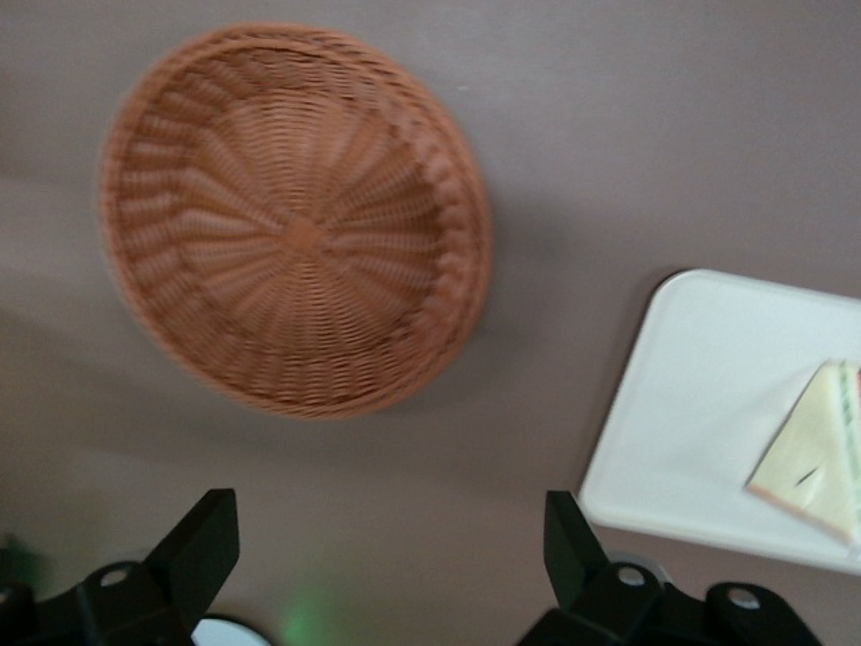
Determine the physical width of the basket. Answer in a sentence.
That'd be about 287 mm.

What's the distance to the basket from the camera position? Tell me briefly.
424 mm from the camera.

